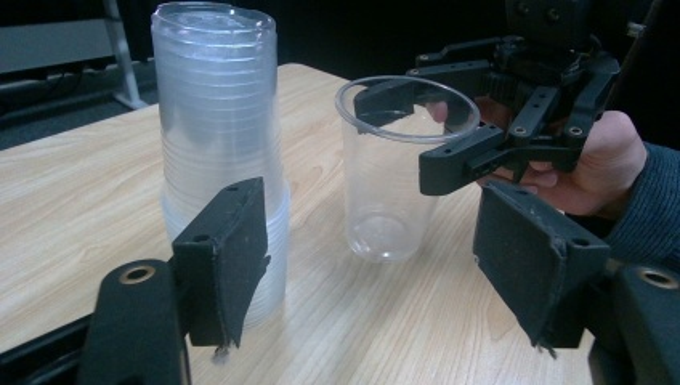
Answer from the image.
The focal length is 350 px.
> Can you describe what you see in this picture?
Clear plastic cups are on a light wooden table, some stacked and one standing separately with another black gripper around it, and a person's hand is behind that gripper.
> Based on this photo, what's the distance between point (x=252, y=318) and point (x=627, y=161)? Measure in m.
0.256 m
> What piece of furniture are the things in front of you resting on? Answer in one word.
Table
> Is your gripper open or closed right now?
My gripper is open.
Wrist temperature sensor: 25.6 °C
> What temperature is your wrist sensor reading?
My wrist sensor is reading 25.6 °C.
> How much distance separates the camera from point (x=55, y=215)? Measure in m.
0.290 m
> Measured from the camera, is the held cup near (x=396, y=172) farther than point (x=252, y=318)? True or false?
false
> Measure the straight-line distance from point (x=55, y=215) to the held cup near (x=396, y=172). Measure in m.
0.295 m
